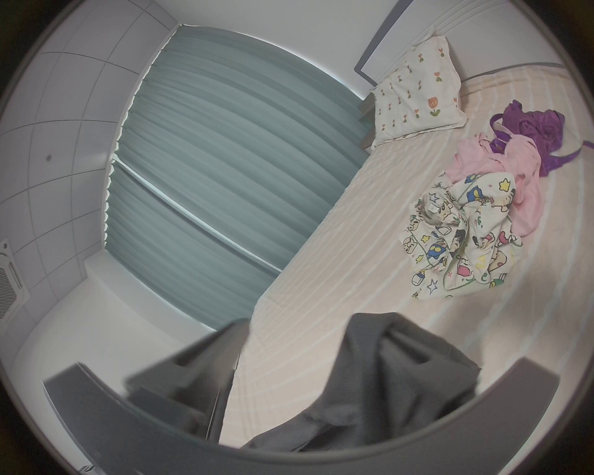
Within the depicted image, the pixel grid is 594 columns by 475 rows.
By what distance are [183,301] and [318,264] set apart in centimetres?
222.0

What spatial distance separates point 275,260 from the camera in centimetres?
166.1

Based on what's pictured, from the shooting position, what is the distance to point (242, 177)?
1342mm

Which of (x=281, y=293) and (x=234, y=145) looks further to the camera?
(x=234, y=145)

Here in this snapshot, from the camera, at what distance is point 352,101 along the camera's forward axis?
1099 millimetres

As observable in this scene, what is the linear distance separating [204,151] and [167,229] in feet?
3.18

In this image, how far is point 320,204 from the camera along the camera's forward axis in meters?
1.44

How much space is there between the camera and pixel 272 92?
3.477ft

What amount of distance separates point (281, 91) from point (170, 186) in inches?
55.22

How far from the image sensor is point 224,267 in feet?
5.54

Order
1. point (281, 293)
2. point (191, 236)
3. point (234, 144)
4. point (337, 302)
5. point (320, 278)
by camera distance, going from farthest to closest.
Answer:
point (191, 236), point (234, 144), point (281, 293), point (320, 278), point (337, 302)

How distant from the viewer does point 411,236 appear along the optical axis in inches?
13.90

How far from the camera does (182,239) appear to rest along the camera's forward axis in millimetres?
1564

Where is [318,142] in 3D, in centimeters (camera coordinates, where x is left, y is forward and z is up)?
(-18.4, 123.7, 80.8)

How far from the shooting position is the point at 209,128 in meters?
1.16

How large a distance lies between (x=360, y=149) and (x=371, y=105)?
1.281 feet

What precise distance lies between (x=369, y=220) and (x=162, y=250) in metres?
2.21

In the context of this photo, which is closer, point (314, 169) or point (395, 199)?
point (395, 199)

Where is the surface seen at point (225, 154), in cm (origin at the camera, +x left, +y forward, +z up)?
(62.6, 125.8, 73.7)

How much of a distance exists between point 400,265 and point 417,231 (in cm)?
9.6

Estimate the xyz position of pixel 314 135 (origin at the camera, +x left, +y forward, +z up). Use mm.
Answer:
(-155, 1214, 868)

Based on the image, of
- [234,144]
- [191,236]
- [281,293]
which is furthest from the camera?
[191,236]
